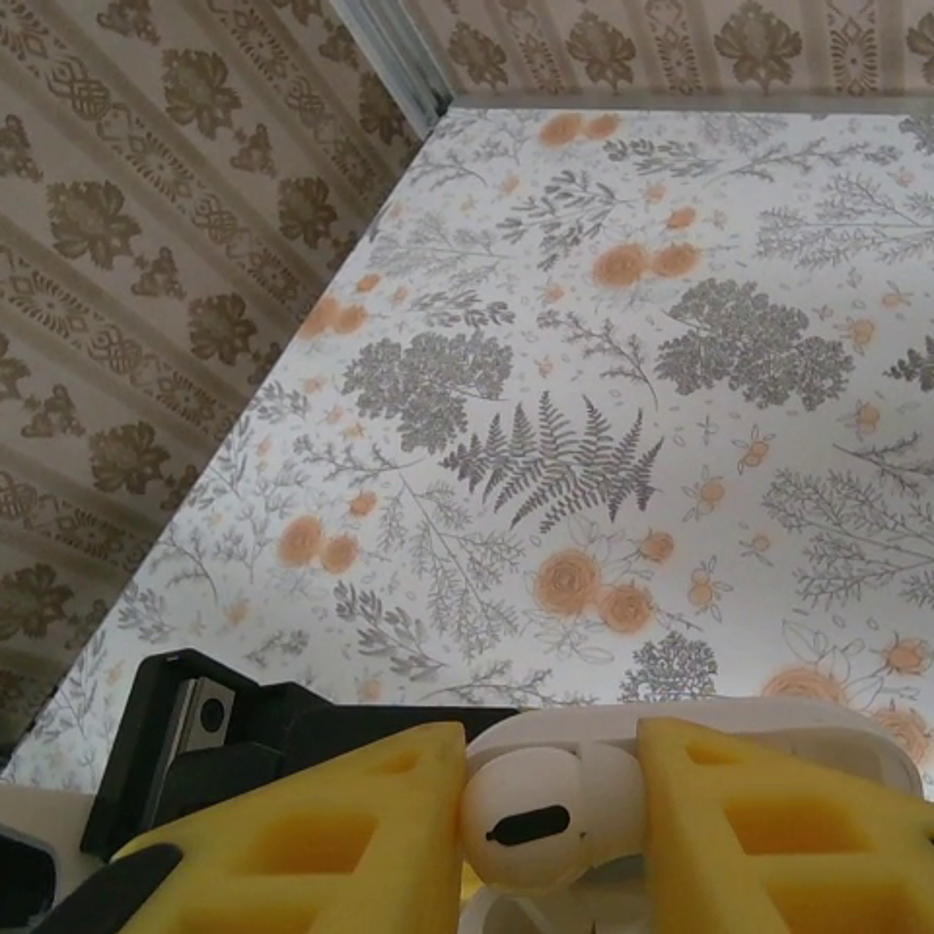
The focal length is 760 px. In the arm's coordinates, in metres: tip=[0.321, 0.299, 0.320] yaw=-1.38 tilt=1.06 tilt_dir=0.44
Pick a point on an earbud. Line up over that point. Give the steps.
Earbud: pixel (547, 812)
Going straight down, the gripper lands at: (552, 755)
Offset right in the image ≈ 0.004 m
Offset up in the image ≈ -0.008 m
Image right, in the arm's axes = (cos(yaw), sin(yaw)) = (cos(-1.38), sin(-1.38)) = (0.190, -0.982)
Image up, in the arm's axes = (-sin(yaw), cos(yaw)) = (0.982, 0.190)
Move = offset right · image right + offset up · image up = 0.004 · (0.190, -0.982) + (-0.008) · (0.982, 0.190) = (-0.007, -0.005) m
New position = tip + move = (0.321, 0.299) + (-0.007, -0.005) = (0.314, 0.294) m
Distance to move = √((-0.007)² + (-0.005)²) = 0.009 m
Lined up before moving (within 0.02 m)? 0.009 < 0.02, so yes
